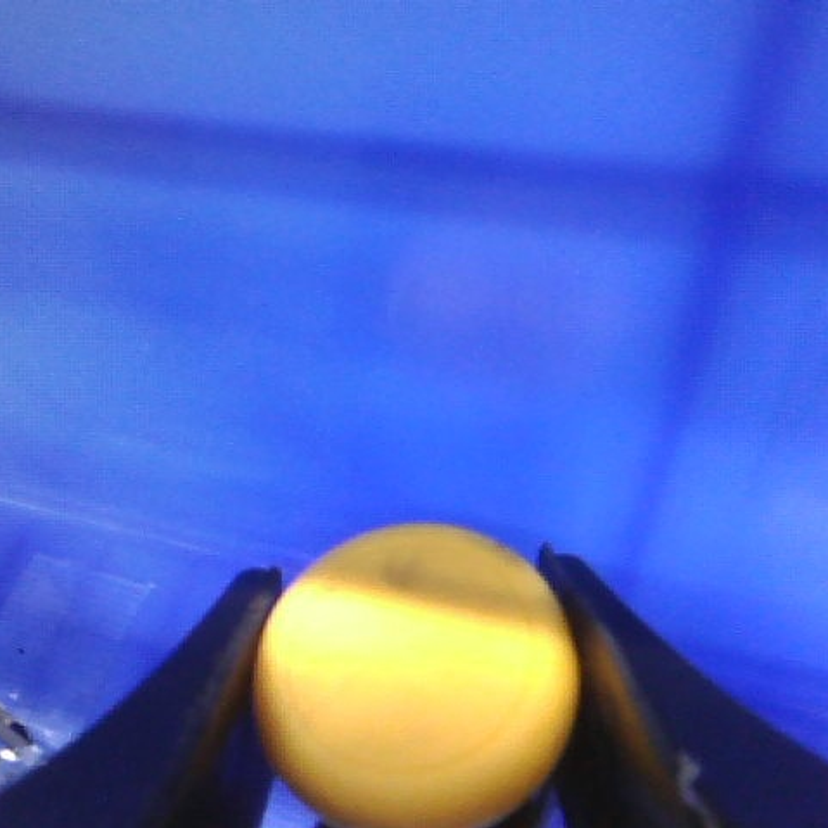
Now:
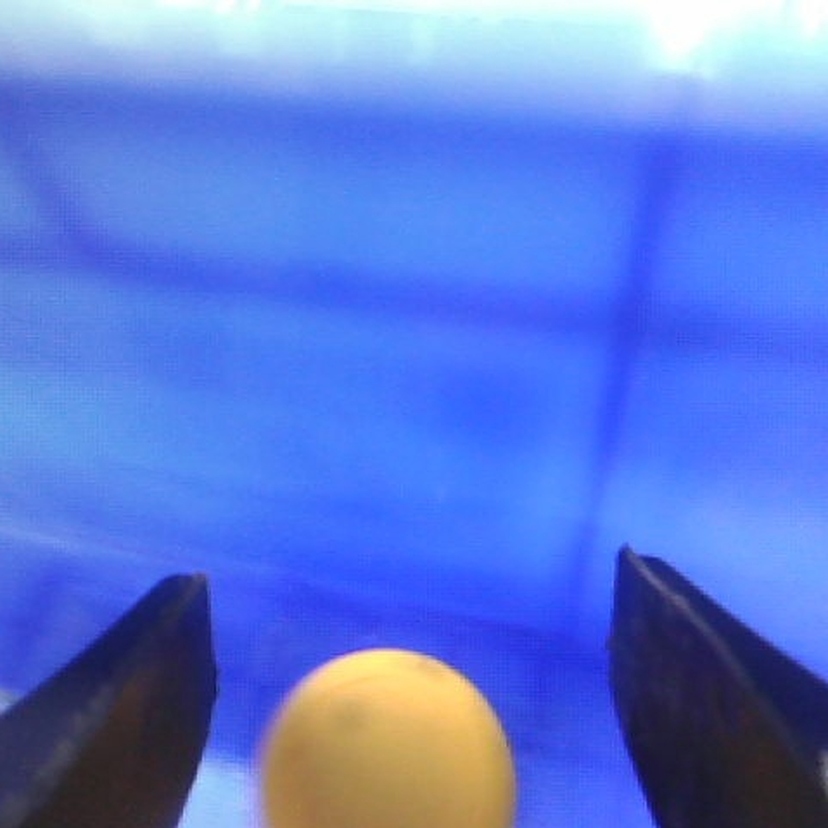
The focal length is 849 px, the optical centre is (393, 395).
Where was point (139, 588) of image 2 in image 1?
[116, 564]
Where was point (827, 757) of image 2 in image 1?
on the gripper
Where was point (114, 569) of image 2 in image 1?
[90, 541]
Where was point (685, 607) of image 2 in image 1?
on the gripper
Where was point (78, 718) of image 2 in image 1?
on the gripper
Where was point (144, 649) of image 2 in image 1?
on the gripper
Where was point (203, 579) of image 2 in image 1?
on the gripper
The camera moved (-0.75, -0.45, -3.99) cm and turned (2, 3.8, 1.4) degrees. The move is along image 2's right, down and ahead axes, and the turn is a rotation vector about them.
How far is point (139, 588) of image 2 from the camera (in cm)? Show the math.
Same point in image 1: (116, 564)
Lens distortion: small
With the camera's turn undone = (116, 564) rotated by (-2, -3.8, -1.4) degrees = (55, 607)
Disparity in x = 55 - 139 = -84 px
Pixels from centre = 55 - 393 = -338 px
Depth = (focal length * move right - pixels from centre * move ahead) / disparity = (849 * (-0.75) - (-338) * (-3.99)) / (-84) = (-636.75 - 1348.62) / (-84) = -1985.37 / (-84) = 23.6 cm
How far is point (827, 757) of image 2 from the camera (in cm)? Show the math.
Same point in image 1: it moves with the camera, so can't triangulate
Depth ~ 6.9 cm
